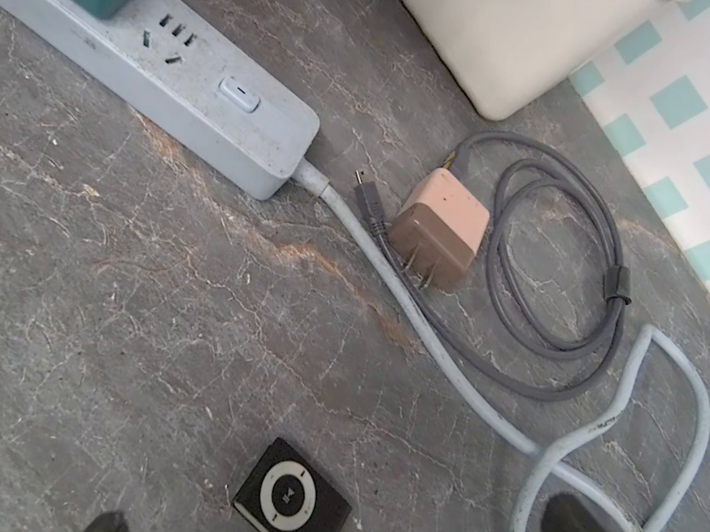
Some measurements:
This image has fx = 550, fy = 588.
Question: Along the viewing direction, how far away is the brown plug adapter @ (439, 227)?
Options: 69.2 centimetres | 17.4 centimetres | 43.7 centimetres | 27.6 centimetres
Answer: 27.6 centimetres

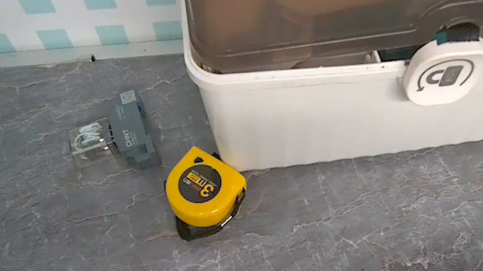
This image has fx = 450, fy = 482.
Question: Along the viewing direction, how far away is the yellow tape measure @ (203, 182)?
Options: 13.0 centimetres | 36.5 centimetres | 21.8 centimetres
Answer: 36.5 centimetres

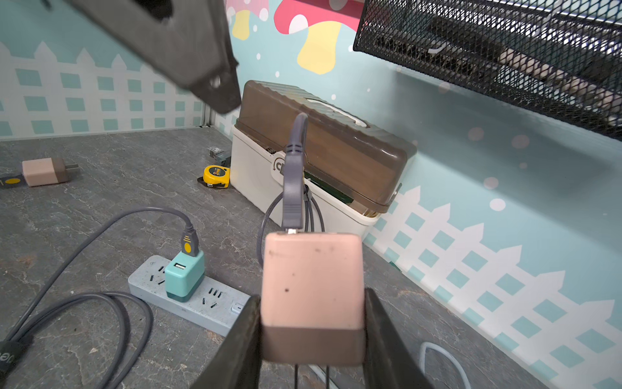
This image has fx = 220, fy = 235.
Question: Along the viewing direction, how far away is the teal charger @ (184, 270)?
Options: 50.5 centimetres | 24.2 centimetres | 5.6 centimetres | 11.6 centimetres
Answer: 24.2 centimetres

